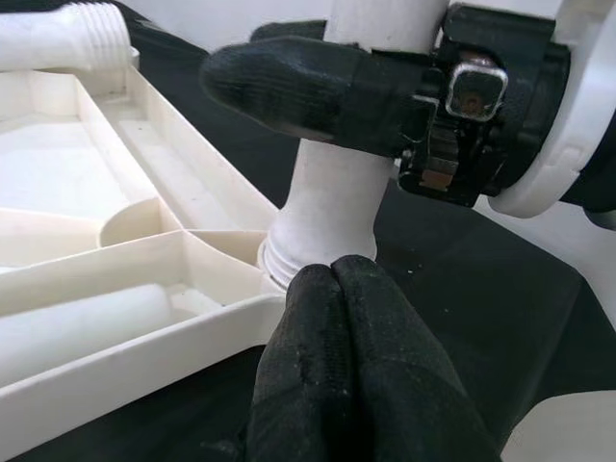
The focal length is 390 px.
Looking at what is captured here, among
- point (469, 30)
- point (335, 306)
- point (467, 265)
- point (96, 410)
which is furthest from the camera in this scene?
point (467, 265)

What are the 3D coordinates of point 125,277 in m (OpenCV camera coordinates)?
(-0.082, 0.022, 0.175)

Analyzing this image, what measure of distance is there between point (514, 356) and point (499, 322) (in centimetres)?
2.7

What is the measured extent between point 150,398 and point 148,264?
59mm

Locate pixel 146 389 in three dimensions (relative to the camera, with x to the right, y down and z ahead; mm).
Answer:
(-67, 66, 159)

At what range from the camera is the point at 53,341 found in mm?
144

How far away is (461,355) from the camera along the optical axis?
0.25m

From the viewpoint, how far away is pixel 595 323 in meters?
0.32

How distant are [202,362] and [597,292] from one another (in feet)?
1.23

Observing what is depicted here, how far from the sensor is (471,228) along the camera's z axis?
1.178 feet

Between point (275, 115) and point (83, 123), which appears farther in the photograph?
point (83, 123)

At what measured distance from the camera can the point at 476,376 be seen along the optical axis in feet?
0.78

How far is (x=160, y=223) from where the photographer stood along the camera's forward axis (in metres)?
0.21

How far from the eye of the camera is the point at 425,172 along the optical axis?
0.12 meters

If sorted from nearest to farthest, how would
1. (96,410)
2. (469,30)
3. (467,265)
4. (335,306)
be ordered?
(335,306), (469,30), (96,410), (467,265)

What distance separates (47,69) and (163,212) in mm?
223

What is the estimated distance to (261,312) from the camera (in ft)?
0.57

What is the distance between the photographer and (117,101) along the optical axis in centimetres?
36.4

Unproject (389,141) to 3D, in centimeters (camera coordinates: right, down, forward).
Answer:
(2.3, -2.5, 11.4)

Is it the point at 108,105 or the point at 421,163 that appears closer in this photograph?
the point at 421,163

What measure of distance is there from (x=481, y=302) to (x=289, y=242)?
7.13 inches

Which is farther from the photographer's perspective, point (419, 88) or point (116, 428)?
point (116, 428)

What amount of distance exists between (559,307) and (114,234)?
33.2 centimetres
